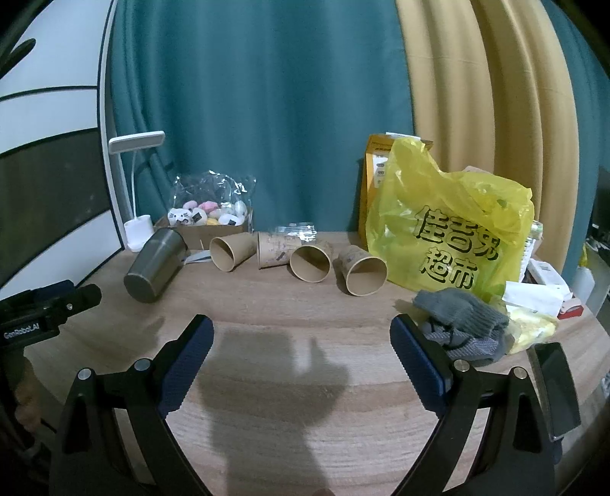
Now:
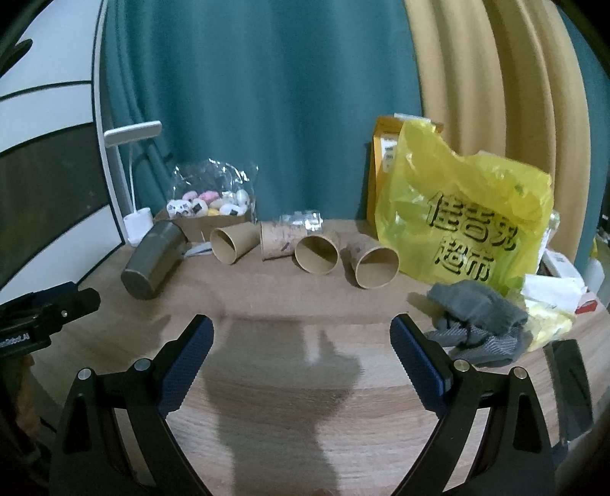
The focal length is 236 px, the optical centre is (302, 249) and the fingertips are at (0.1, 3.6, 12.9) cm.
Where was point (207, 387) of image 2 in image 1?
[204, 382]
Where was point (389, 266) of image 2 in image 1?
[377, 275]
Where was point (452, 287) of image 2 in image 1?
[436, 294]
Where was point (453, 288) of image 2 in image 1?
[437, 295]
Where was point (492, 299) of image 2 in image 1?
[473, 304]
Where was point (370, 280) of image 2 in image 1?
[359, 288]
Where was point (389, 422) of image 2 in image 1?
[378, 416]
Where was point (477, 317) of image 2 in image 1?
[459, 321]
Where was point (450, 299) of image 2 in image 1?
[433, 305]
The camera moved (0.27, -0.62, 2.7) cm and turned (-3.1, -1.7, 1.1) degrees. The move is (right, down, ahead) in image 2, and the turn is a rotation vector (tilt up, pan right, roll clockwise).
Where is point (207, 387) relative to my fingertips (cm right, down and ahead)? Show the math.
Match in image 1: (204, 382)
Lens distortion: significant, but it mostly cancels in the depth
Without the rotation = (204, 382) rotated by (3.1, 1.7, -1.1) degrees = (217, 366)
Disparity in y = 366 - 387 = -21 px
Pixels from centre = 366 - 249 = 117 px
Depth = (focal length * move down - pixels from centre * move ahead) / disparity = (236 * (-0.62) - 117 * 2.7) / (-21) = (-146.32 - 315.9) / (-21) = -462.22 / (-21) = 22.0 cm
Right of the camera ≈ -10.9 cm
Down from the camera ≈ 15.8 cm
Offset = (right, down, depth) - fingertips = (-10.9, 15.8, 22.0) - (0.1, 3.6, 12.9) = (-11.0, 12.2, 9.1) cm
Would closing now pinch that exact spot? no
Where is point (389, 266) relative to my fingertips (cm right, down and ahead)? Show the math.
Match in image 1: (377, 275)
Lens distortion: small
Without the rotation = (377, 275) rotated by (3.1, 1.7, -1.1) degrees = (385, 261)
Disparity in y = 261 - 266 = -5 px, too small to triangulate
Depth ≈ 35.4 cm
Right of the camera ≈ 13.8 cm
Down from the camera ≈ 2.6 cm
Offset = (right, down, depth) - fingertips = (13.8, 2.6, 35.4) - (0.1, 3.6, 12.9) = (13.7, -1.0, 22.5) cm
Would closing now pinch that exact spot? no
